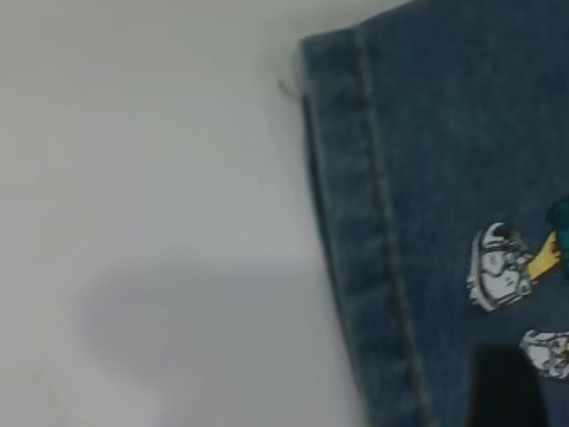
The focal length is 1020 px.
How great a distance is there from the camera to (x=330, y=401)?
282 mm

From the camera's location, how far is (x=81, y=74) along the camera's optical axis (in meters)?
0.298

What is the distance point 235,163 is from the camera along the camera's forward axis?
294 millimetres

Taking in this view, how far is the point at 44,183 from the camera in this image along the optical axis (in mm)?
292

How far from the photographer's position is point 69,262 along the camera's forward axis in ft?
0.946

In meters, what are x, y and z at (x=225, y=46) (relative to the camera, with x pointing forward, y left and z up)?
(0.300, 0.017, 0.049)

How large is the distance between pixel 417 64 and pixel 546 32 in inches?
1.56

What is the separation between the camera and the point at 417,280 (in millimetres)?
283

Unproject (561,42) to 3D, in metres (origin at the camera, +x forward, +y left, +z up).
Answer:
(0.294, -0.081, 0.050)

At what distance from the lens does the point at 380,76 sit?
292 mm

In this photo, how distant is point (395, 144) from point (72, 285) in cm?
9.7

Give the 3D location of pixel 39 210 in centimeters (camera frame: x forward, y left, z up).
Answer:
(29.1, 6.7, 0.1)

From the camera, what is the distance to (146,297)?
0.287 metres

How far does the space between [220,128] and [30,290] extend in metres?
0.068

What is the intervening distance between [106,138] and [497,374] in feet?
0.651

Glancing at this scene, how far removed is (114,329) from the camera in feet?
0.935

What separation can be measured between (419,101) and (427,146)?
1.3 centimetres

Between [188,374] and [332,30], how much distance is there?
10.7 centimetres
